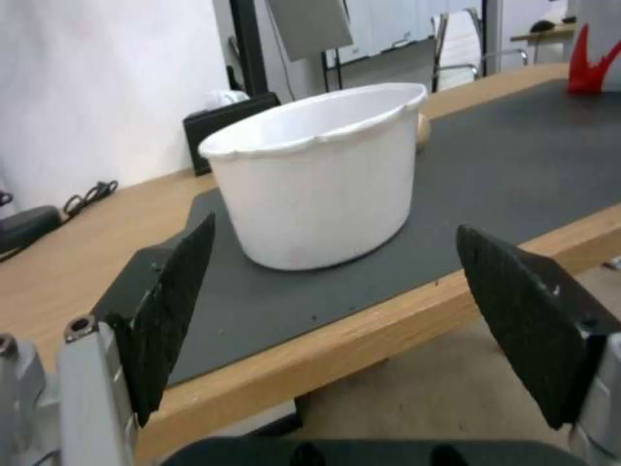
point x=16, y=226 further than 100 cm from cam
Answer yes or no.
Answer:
No.
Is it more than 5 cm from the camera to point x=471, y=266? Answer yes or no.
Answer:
Yes.
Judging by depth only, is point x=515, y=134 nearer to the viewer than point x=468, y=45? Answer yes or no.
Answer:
Yes.
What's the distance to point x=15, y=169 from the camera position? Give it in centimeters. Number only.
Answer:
72.2
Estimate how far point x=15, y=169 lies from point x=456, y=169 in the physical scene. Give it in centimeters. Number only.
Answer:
93.3
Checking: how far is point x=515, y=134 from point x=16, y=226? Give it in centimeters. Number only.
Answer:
84.4
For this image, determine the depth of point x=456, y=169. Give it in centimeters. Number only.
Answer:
39.2
